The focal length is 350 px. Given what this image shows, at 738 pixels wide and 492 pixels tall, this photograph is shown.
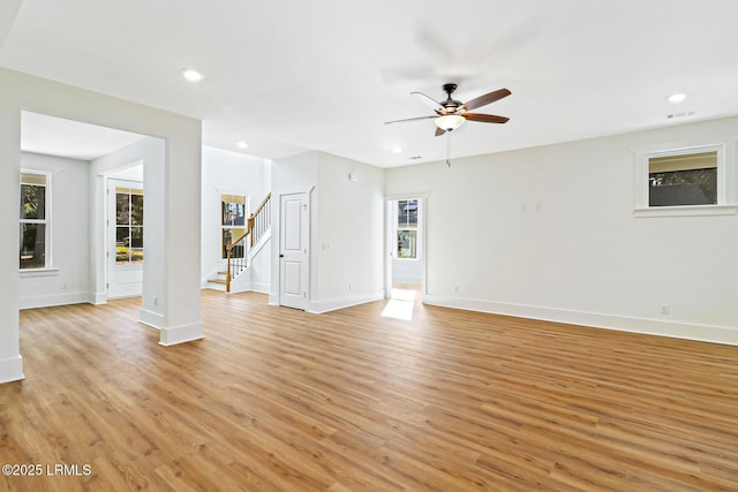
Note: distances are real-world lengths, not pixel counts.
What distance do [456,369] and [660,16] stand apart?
322 centimetres

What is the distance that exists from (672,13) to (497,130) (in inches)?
100

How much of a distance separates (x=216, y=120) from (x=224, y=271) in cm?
555

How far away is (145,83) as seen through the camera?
11.1 ft

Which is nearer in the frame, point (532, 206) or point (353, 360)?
point (353, 360)

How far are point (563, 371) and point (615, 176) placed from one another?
3.24m

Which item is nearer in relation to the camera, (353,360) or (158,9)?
(158,9)

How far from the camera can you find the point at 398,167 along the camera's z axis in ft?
24.3

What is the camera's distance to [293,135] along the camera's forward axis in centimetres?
508

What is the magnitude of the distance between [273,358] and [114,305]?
4.54 meters

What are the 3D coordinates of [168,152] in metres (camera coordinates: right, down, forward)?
(-2.41, -1.12, 4.15)

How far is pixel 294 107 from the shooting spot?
13.2 ft

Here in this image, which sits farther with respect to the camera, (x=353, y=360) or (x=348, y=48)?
(x=353, y=360)

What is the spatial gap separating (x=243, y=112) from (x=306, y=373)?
309cm

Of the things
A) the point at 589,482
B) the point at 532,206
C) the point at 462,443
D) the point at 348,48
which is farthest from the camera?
the point at 532,206

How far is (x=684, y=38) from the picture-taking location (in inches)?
104

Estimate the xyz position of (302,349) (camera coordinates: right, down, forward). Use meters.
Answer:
(-0.78, 1.22, 4.05)

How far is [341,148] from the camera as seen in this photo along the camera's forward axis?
582 cm

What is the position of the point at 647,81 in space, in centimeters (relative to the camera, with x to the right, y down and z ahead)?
(271, -160, 336)

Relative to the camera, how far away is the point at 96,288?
6.54 m

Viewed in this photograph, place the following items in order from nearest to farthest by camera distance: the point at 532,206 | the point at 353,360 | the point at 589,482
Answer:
the point at 589,482 → the point at 353,360 → the point at 532,206

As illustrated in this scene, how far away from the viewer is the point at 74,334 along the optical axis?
4555mm

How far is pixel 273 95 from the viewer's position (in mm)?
3660
